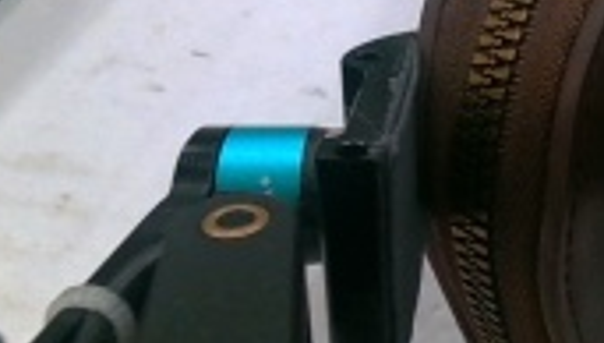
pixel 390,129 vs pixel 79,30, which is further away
Comparing how far pixel 390,129 and pixel 79,30 are from the camera, the farther is pixel 79,30.
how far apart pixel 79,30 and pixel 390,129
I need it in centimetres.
As the crow flies, pixel 79,30 to pixel 390,129 is 15.2 centimetres.
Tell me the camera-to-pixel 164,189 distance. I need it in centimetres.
Pixel 164,189 sits 17.2 centimetres from the camera.
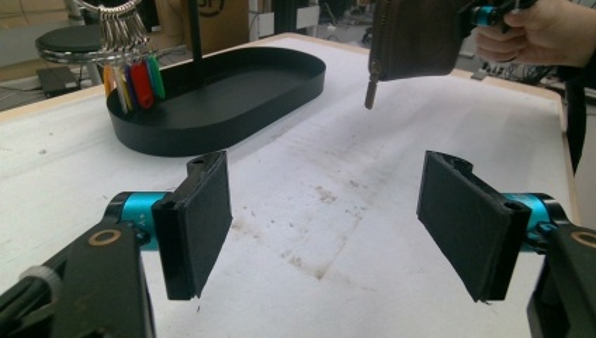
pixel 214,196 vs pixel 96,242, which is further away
Comparing how far pixel 214,196 and pixel 96,242 are from the camera, the farther is pixel 214,196.
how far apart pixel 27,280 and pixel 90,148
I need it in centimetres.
As the crow flies, pixel 27,280 to pixel 90,148 is 26.5 centimetres.
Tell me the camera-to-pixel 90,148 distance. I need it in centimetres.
Pixel 90,148 sits 28.4 centimetres from the camera.
